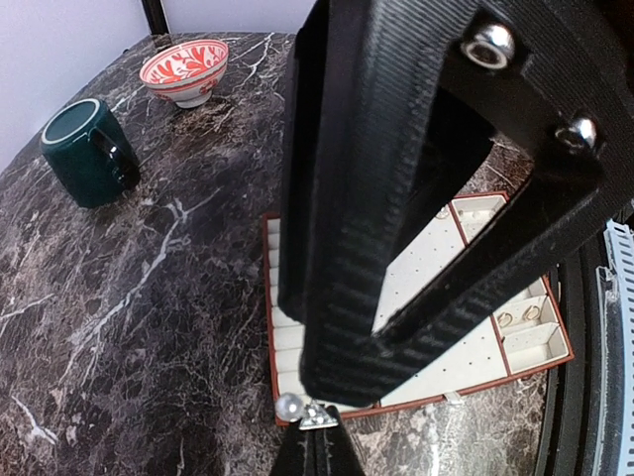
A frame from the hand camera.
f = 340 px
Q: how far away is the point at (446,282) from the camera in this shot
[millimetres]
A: roughly 58 millimetres
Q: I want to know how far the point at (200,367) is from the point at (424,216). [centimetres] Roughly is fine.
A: roughly 19 centimetres
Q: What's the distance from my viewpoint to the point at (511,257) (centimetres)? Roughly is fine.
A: roughly 5 centimetres
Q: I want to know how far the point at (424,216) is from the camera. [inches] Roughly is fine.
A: roughly 4 inches
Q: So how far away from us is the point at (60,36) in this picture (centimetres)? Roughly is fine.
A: roughly 41 centimetres
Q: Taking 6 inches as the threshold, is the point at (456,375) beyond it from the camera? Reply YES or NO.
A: YES
